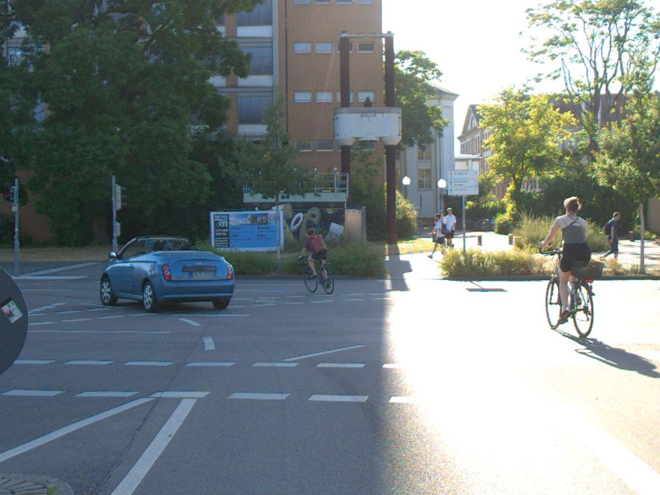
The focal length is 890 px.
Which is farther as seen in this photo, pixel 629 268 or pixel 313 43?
pixel 313 43

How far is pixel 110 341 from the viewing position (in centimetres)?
1199

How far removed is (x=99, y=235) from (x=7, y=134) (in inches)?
337

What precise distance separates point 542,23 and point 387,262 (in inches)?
1259

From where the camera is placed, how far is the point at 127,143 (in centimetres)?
4564

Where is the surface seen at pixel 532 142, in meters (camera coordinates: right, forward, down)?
(14.81, 64.60, -7.35)

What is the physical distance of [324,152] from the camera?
68399 mm

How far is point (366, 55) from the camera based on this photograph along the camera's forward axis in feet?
224

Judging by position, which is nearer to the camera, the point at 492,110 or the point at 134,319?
the point at 134,319

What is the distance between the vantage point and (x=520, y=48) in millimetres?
56937

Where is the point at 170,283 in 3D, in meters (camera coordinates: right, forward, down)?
(-2.90, 16.27, 0.61)

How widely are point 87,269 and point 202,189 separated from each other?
8.48 m

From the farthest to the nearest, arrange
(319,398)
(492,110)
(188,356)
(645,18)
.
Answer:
(492,110), (645,18), (188,356), (319,398)

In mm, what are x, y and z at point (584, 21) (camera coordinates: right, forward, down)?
(16688, 57451, -14102)

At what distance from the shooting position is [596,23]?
5530 cm

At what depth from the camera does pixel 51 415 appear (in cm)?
707

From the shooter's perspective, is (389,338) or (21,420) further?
(389,338)

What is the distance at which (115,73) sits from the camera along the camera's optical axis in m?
40.6

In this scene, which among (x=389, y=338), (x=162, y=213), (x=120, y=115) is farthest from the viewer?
(x=162, y=213)

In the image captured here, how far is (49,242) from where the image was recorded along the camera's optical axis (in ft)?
179

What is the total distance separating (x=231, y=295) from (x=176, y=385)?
850 centimetres

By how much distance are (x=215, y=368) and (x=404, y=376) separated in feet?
6.50

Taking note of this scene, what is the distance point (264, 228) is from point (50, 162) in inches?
385
